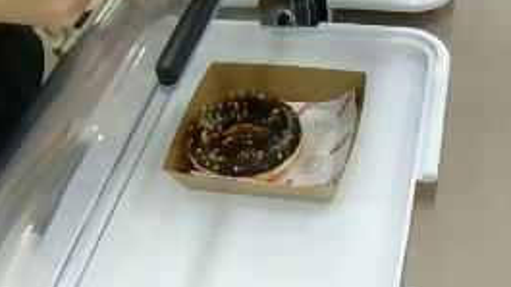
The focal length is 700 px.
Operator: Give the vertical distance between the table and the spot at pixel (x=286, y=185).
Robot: 2.8 cm
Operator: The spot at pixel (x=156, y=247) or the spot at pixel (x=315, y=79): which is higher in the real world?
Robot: the spot at pixel (x=315, y=79)
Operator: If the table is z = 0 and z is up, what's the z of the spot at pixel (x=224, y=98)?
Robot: 2.4 cm
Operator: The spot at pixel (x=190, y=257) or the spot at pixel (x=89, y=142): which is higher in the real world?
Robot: the spot at pixel (x=89, y=142)
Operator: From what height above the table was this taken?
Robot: 42.6 cm
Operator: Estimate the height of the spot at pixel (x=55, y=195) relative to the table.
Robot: 18.0 cm
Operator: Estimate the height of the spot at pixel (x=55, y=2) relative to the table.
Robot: 19.8 cm
